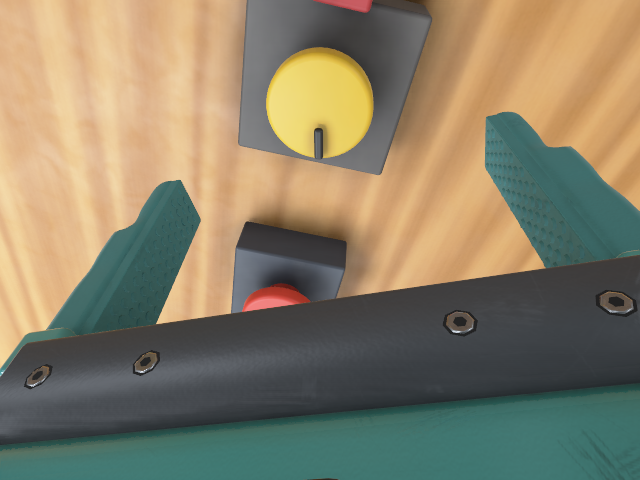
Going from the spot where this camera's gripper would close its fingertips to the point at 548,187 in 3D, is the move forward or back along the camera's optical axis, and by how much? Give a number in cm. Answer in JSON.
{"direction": "back", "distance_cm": 5.2}

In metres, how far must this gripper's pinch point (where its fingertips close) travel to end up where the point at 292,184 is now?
0.245

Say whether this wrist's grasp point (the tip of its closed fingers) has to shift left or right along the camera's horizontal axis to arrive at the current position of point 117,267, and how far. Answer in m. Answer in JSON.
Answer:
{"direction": "left", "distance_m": 0.061}

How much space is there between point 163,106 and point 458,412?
367 millimetres

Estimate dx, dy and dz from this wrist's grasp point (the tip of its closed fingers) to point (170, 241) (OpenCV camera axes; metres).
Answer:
(-0.055, 0.025, -0.013)

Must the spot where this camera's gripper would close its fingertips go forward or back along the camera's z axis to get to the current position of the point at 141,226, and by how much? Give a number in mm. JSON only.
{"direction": "back", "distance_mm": 21}

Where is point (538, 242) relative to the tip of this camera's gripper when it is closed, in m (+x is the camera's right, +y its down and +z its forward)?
(0.053, 0.026, -0.046)

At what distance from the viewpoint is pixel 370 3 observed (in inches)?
9.16

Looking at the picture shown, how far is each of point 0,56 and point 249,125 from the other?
222mm

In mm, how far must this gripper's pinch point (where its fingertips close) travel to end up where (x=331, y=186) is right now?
241

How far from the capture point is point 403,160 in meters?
0.366

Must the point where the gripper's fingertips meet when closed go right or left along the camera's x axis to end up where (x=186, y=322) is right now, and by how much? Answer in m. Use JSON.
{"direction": "left", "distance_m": 0.027}

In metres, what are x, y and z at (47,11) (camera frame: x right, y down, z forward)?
(-0.210, -0.176, 0.311)

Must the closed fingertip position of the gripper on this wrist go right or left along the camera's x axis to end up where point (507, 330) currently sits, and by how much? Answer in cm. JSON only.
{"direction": "right", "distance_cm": 2.2}

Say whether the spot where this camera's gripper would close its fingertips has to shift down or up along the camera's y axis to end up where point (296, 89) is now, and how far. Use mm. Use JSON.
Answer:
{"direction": "up", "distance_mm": 69}

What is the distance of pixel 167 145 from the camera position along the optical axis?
14.83 inches

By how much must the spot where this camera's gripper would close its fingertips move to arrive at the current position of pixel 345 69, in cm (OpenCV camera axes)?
(1.2, -7.7, 9.2)

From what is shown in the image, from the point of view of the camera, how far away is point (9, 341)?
61.5 centimetres

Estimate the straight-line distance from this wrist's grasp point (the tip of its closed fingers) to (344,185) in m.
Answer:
0.239

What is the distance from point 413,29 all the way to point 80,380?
0.889 ft
